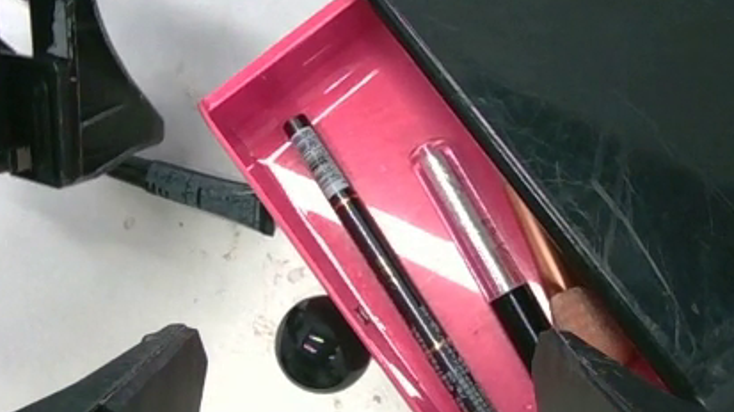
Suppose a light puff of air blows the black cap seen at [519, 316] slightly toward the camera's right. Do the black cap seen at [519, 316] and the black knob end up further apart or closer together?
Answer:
further apart
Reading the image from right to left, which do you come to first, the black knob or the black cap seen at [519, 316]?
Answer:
the black cap
